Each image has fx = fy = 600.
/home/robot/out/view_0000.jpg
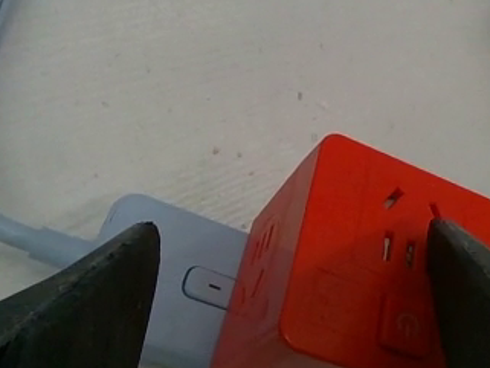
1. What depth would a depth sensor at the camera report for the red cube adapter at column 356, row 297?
Close to 13.7 centimeters.
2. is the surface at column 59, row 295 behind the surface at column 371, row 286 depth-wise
nope
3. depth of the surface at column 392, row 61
It's roughly 26.4 centimeters from the lens.
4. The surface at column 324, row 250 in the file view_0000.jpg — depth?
About 13.9 centimeters.
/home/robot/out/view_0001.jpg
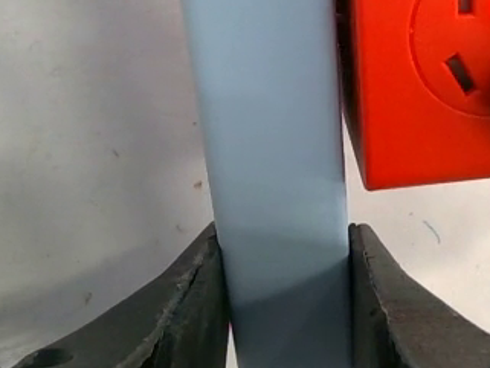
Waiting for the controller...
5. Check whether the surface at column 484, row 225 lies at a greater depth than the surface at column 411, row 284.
yep
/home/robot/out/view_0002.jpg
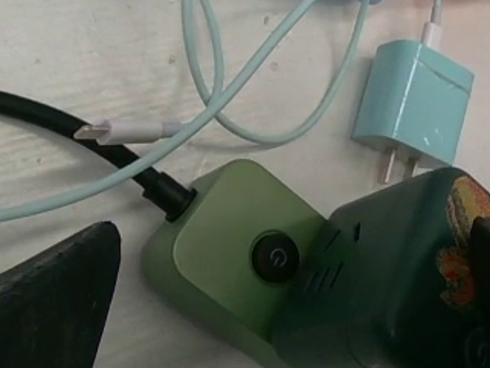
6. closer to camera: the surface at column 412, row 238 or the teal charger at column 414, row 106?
It's the surface at column 412, row 238.
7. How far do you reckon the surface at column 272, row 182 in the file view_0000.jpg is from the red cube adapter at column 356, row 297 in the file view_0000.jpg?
Roughly 10.4 centimeters.
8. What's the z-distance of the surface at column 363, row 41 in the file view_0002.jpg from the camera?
I'd say 25.5 centimeters.
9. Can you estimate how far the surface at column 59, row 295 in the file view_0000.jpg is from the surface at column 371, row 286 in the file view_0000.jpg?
I get 6.9 centimeters.
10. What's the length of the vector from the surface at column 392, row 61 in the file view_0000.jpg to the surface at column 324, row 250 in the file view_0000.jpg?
roughly 15.3 centimeters
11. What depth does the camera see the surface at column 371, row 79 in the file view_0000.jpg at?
25.9 centimeters from the camera.
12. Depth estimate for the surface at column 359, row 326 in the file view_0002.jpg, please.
13.2 centimeters, roughly.
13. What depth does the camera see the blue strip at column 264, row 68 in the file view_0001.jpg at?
10.1 centimeters.
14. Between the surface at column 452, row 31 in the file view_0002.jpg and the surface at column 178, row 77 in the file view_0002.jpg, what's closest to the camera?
The surface at column 178, row 77 in the file view_0002.jpg is in front.
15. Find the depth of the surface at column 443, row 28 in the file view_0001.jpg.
The depth is 9.1 centimeters.
